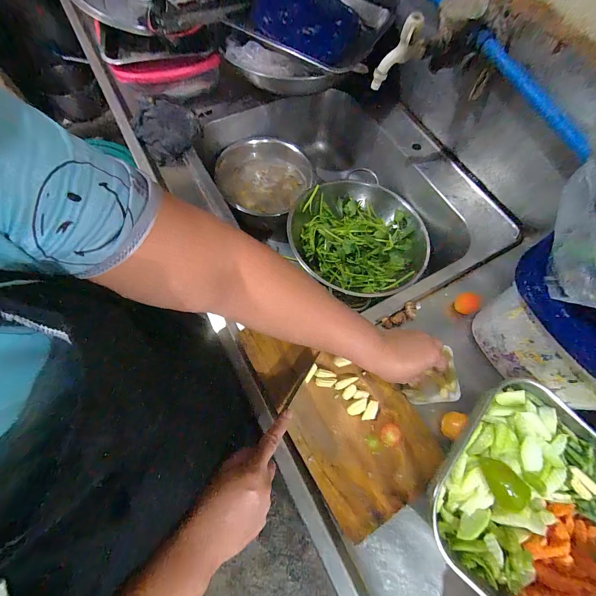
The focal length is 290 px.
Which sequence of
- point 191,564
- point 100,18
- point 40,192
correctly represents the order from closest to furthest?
point 40,192 → point 191,564 → point 100,18

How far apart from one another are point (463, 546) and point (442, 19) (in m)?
0.821

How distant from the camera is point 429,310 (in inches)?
22.65

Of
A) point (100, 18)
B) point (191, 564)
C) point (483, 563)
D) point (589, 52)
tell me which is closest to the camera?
point (191, 564)

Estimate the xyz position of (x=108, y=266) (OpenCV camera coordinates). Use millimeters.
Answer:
(-140, -23, 215)

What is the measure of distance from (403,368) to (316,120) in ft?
2.502

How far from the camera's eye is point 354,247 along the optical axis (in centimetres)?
68.6

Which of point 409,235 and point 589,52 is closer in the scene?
point 589,52

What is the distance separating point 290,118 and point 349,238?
44.2 centimetres

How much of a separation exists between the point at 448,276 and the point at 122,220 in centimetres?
54.5

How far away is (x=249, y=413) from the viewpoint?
41.6cm

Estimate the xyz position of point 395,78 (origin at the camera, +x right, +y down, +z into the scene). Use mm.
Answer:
(212, -479, 636)

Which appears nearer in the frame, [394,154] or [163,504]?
[163,504]

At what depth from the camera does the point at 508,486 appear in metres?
0.371

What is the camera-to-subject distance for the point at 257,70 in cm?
63.8

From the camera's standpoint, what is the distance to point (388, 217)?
73.9cm

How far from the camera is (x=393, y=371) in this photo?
397 millimetres

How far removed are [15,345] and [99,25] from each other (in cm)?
83.5

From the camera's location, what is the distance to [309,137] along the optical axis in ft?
2.908

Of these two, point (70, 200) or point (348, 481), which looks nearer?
point (70, 200)

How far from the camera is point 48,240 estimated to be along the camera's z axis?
0.181m

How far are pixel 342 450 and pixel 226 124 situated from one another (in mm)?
778

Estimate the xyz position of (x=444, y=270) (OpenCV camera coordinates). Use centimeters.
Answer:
(28.6, -5.4, 56.8)
